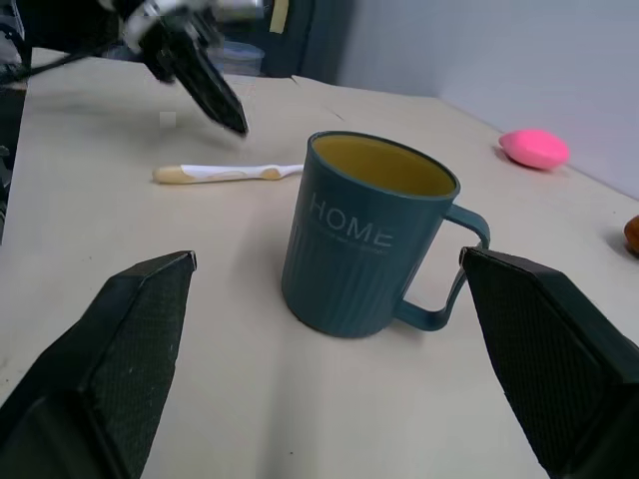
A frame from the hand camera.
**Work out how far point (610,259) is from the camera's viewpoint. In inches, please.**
14.5 in

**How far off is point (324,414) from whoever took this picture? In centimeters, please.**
17.1 cm

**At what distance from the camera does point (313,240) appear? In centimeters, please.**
18.5 cm

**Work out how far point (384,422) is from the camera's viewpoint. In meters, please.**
0.174 m

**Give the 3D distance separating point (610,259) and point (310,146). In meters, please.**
0.346 m

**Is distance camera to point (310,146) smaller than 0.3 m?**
yes

